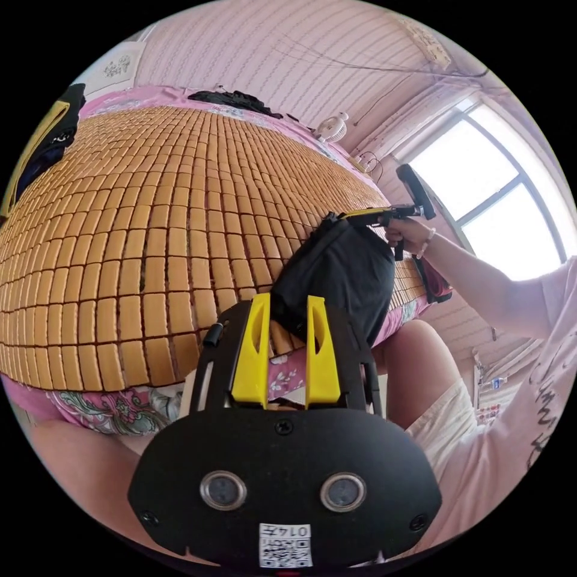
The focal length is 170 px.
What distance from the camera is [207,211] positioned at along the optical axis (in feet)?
0.810

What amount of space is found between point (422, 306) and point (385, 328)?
54.7 cm

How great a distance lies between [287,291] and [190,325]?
132mm

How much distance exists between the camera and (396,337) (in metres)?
0.508

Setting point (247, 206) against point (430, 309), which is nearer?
point (247, 206)

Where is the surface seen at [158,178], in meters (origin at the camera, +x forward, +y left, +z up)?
(0.207, 0.240, 0.212)

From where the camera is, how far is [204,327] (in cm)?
17.9

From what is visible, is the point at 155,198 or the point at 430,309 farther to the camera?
the point at 430,309

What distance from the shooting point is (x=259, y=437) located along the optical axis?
42 millimetres

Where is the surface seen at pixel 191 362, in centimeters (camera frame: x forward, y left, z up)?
(15.5, 10.6, -7.2)

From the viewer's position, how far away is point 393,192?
1.891m

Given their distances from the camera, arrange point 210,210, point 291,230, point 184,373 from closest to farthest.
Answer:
point 184,373 < point 210,210 < point 291,230

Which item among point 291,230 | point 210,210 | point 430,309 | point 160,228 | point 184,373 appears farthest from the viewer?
point 430,309

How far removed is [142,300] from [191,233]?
0.120 meters

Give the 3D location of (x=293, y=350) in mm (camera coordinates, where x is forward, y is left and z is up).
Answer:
(231, -4, -79)

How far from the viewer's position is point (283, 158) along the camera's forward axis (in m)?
0.523

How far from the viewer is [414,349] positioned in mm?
425

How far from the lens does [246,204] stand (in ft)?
0.988

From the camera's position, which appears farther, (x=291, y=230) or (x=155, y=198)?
(x=291, y=230)

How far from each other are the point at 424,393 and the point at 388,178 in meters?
2.745

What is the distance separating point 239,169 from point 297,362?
450 mm

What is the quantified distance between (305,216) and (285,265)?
0.194 metres

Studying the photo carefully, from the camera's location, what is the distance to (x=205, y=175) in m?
0.275
